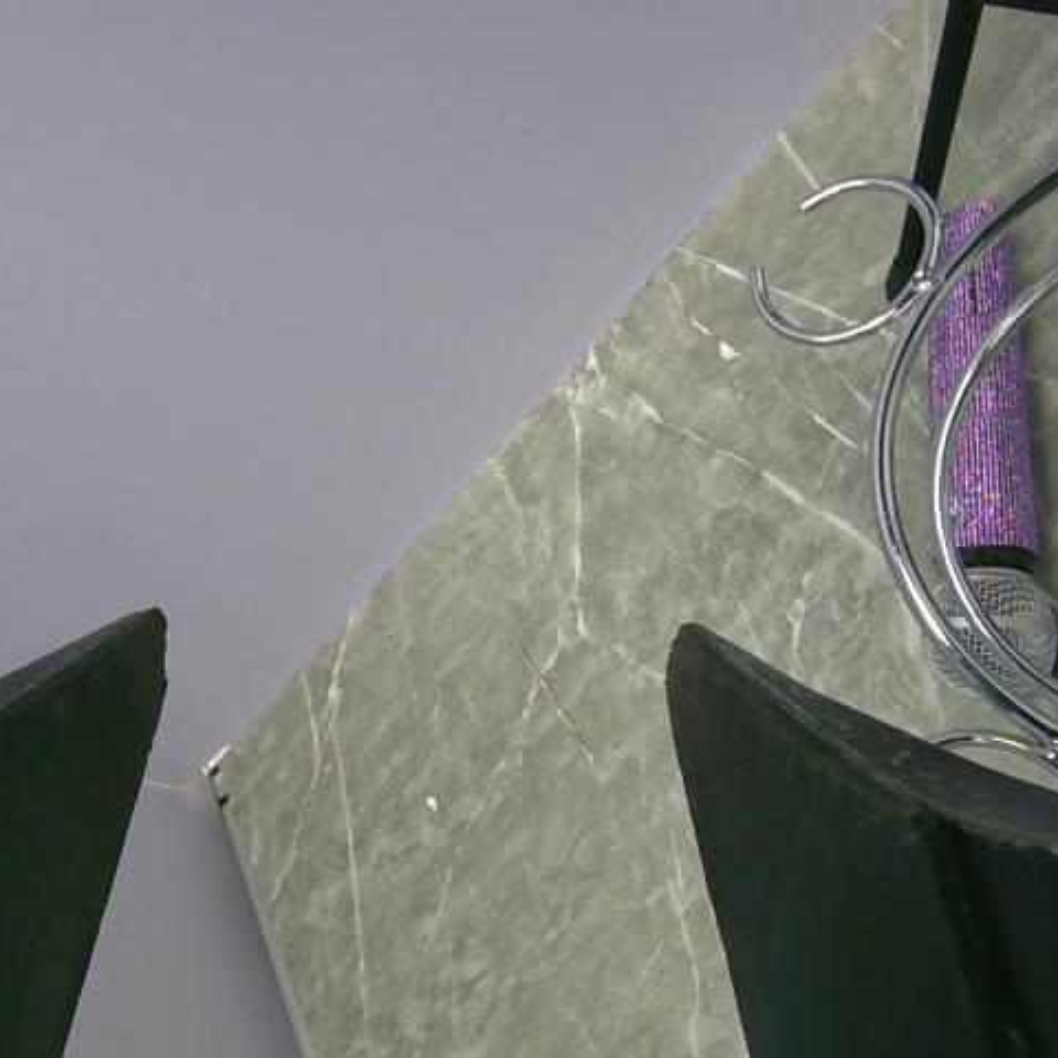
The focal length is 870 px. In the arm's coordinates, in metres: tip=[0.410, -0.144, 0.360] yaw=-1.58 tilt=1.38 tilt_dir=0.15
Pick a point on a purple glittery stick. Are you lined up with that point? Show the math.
Purple glittery stick: at (992, 494)
Spot straight below the gripper: (909, 831)
Gap right in the picture ~ 0.071 m
Gap up in the picture ~ 0.132 m
Picture right, in the arm's axes = (cos(yaw), sin(yaw)) = (cos(-1.58), sin(-1.58)) = (-0.009, -1.000)
Picture up, in the arm's axes = (-sin(yaw), cos(yaw)) = (1.000, -0.009)
Move = gap right * picture right + gap up * picture up = 0.071 * (-0.009, -1.000) + 0.132 * (1.000, -0.009) = (0.131, -0.072) m
Target = tip + move = (0.410, -0.144) + (0.131, -0.072) = (0.541, -0.216) m
Length of the move = sqrt(0.131**2 + (-0.072)**2) = 0.149 m
Lined up (within 0.02 m)? 0.149 >= 0.02, so no
